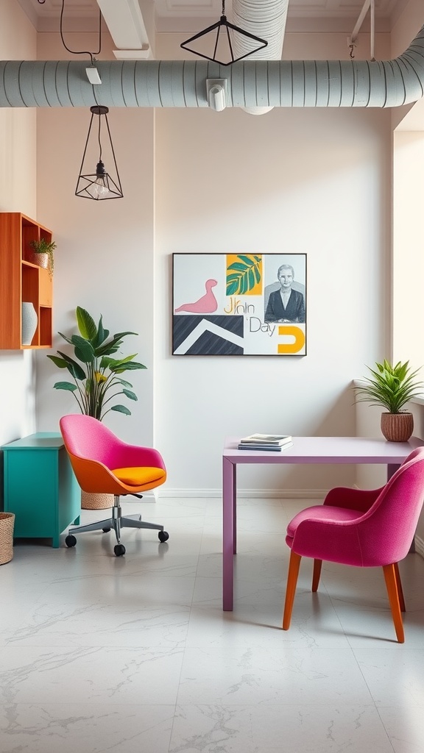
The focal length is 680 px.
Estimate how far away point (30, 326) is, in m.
4.676
